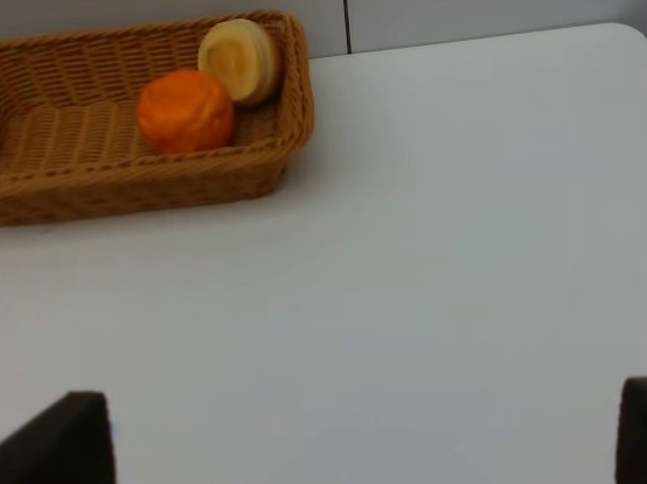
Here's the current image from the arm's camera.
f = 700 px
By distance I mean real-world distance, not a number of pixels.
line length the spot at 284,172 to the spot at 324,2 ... 193mm
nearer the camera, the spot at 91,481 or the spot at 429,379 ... the spot at 91,481
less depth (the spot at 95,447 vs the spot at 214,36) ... the spot at 95,447
